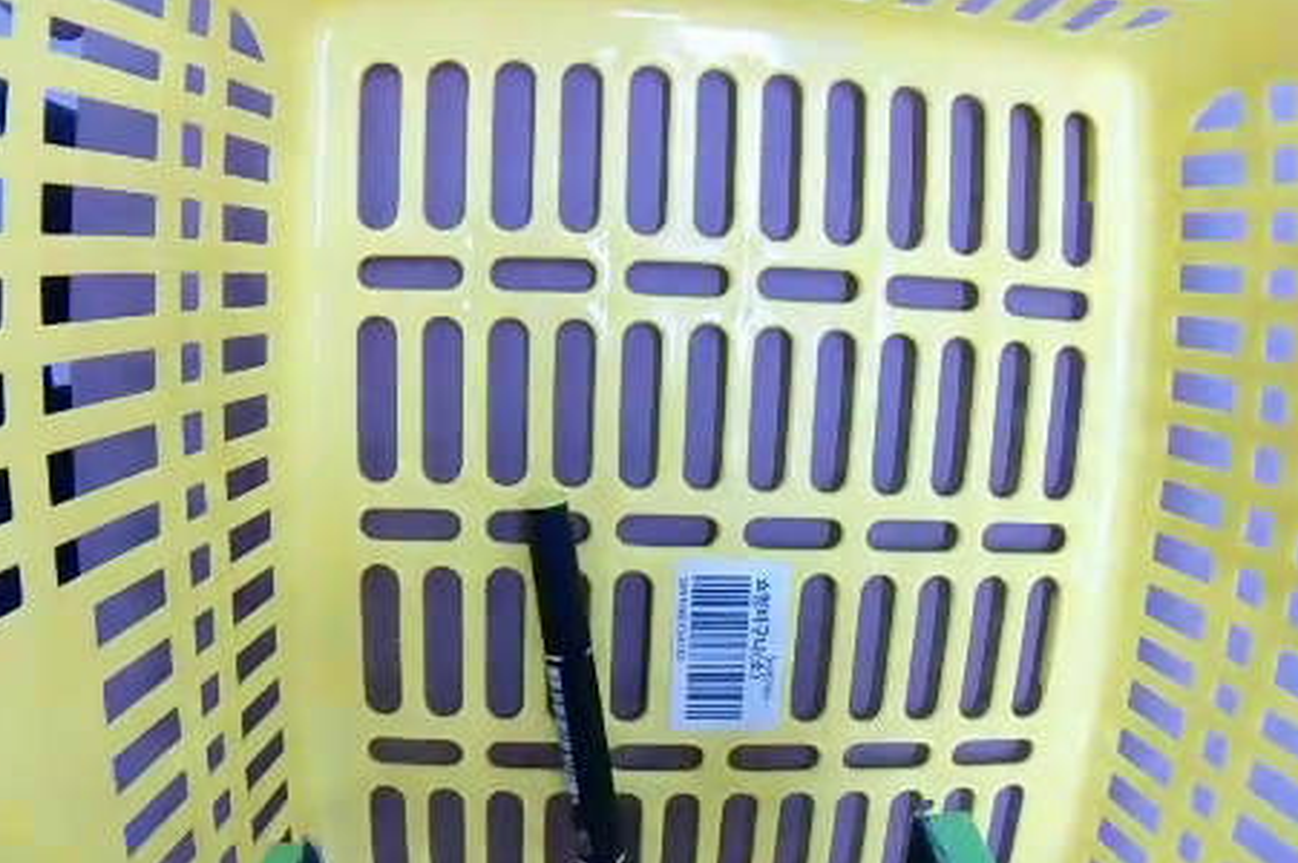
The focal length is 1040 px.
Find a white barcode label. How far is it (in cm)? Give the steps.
Location: (720, 651)
Edges: (725, 728), (733, 561)
Size in the image = √((733 - 725)² + (728 - 561)²) = 167 px
Physical size ≈ 3.9 cm
Depth = focal length × physical size / size in the image = 1040 × 3.9 / 167 = 24.3 cm
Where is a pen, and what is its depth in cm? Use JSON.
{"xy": [579, 749], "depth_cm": 22.1}
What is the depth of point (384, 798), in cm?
23.8
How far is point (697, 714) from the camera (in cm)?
23.1
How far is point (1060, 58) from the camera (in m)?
0.196
